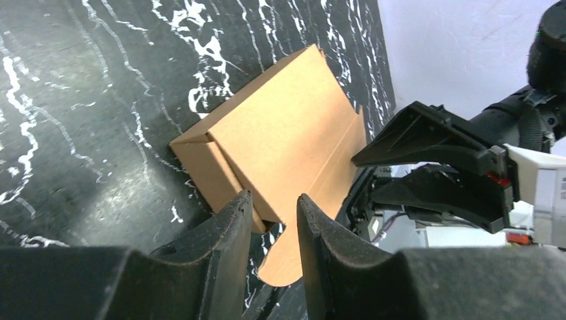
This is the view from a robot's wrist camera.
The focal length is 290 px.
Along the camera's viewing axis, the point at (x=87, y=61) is 18.3cm out.
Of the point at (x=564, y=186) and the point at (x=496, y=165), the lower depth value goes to the point at (x=564, y=186).
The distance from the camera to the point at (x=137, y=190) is 20.7cm.
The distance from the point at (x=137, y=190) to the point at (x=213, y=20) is 16.5cm.
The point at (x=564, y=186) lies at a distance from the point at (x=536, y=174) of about 1.8cm.
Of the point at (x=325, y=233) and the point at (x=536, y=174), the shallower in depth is the point at (x=325, y=233).
